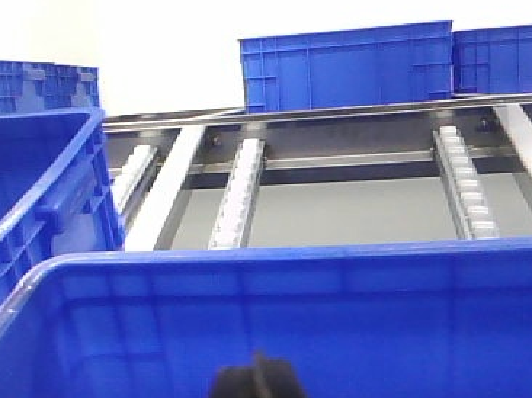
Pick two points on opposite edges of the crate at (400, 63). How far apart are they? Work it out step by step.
Real size ≈ 37.8 cm
Edges: (244, 77), (450, 59)
Apparent size = √((450 − 244)² + (77 − 59)²) = 207 px
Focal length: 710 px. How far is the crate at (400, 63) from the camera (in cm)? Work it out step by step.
Depth = focal length × real size / apparent size = 710 × 37.8 / 207 = 129.7 cm
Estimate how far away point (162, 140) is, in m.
1.070
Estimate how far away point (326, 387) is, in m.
0.501
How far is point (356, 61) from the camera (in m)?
1.316
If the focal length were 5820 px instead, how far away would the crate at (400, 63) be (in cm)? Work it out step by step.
Depth = focal length × real size / apparent size = 5820 × 37.8 / 207 = 1062.8 cm
